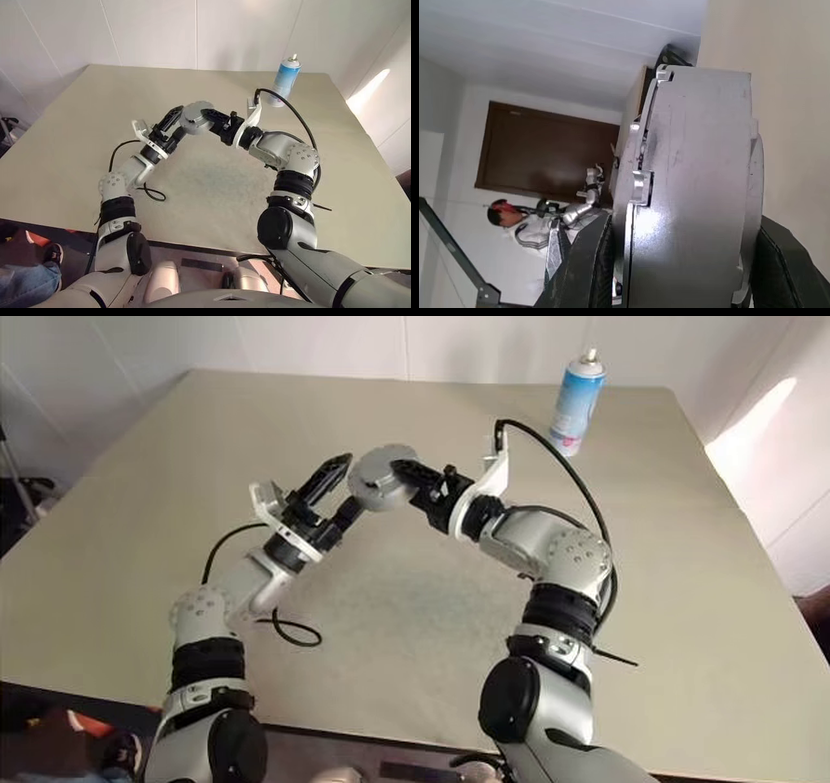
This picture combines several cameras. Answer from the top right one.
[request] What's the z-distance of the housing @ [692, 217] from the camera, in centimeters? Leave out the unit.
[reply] 8.1
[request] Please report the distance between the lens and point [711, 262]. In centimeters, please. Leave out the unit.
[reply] 8.1
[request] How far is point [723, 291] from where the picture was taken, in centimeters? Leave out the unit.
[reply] 8.1
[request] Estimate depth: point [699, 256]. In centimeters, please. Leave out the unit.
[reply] 8.1
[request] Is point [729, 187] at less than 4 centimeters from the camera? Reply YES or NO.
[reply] NO
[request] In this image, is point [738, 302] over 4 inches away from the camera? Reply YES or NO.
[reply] NO
